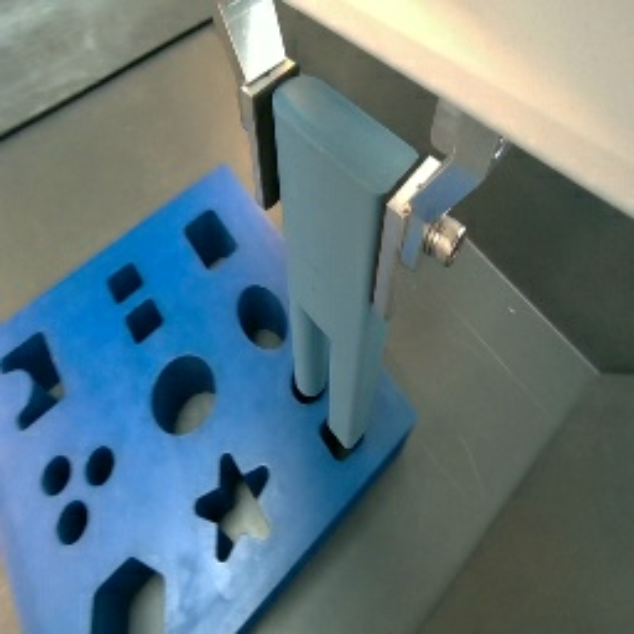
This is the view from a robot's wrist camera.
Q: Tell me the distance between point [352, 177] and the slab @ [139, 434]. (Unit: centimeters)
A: 20.0 centimeters
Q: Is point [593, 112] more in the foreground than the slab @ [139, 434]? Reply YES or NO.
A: YES
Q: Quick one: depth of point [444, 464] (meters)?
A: 0.283 meters
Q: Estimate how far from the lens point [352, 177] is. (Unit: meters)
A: 0.107 meters
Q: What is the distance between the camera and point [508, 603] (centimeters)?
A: 21.7 centimeters
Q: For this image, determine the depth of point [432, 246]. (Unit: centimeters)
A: 10.6 centimeters
